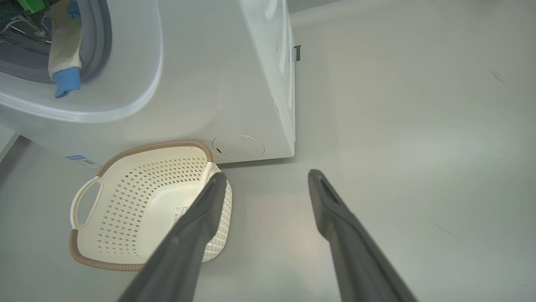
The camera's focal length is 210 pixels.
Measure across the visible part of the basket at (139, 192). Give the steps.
True size ≈ 27.1 cm
Endpoints: (82, 263), (181, 141)
Size in the image = √((181 − 82)² + (263 − 141)²) = 157 px
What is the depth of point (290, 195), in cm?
43.4
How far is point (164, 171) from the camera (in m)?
0.500
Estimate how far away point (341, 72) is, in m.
0.574
